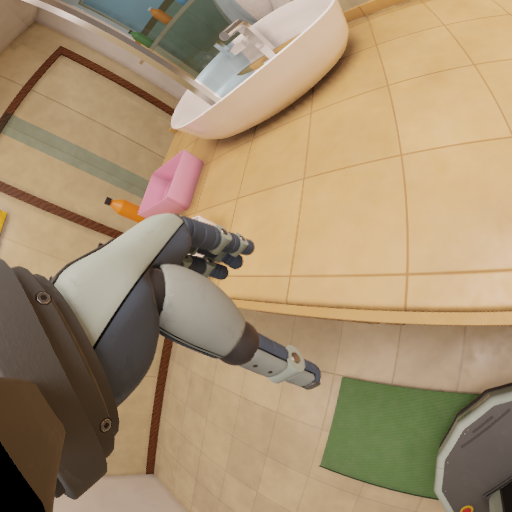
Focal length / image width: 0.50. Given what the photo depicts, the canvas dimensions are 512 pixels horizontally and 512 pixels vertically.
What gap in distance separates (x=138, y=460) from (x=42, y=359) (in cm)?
284.8

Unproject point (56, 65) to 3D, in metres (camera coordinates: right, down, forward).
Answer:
(-1.811, -1.729, 1.369)

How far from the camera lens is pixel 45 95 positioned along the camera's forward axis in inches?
53.58

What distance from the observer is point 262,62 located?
80.6 cm

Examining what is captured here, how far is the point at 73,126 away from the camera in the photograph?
159.6cm

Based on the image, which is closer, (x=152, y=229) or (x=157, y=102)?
(x=152, y=229)

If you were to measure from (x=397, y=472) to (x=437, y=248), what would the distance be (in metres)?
1.101

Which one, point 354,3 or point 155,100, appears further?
point 155,100

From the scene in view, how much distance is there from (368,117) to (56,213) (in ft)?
6.750

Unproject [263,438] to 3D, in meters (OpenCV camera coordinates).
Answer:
(0.044, 1.073, 1.252)

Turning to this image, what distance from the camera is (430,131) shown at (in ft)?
1.054

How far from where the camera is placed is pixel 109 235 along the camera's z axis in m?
1.849

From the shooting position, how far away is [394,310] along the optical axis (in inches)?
11.94

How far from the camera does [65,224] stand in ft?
5.253

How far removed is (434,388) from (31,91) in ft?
10.840

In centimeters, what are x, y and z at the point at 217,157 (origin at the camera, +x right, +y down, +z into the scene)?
(-12.7, -32.5, 80.2)

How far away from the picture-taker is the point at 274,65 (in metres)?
0.453

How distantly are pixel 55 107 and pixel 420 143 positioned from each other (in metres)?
2.500

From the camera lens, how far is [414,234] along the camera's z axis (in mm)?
309

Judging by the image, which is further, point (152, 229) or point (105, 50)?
point (105, 50)

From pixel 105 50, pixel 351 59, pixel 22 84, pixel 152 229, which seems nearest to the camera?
pixel 152 229

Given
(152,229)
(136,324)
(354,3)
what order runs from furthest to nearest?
(354,3) → (152,229) → (136,324)

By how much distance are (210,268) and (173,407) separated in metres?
2.293
